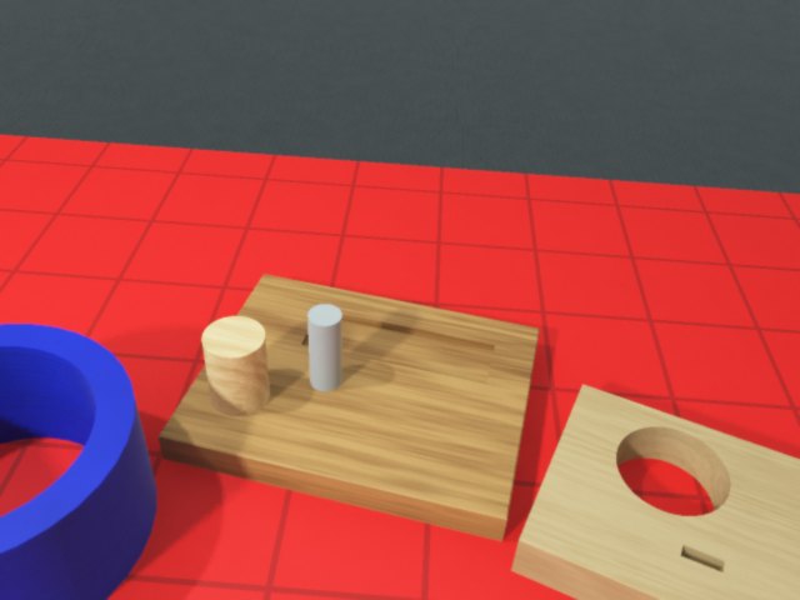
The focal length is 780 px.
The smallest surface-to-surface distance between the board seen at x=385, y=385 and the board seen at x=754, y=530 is 0.007 metres.
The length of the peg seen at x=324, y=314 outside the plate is 0.034 metres.
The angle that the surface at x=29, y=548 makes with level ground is 89 deg.
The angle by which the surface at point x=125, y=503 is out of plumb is 0 deg.
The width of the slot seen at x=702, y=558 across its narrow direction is 0.005 metres.
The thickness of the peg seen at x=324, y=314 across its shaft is 0.013 metres.
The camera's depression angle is 39 deg.
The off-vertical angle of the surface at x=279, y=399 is 90 deg.
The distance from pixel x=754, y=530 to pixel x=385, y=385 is 0.141 metres.
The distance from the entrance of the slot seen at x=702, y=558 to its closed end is 0.006 metres.
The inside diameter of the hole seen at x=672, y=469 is 0.040 metres.
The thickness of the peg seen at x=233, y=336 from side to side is 0.023 metres.
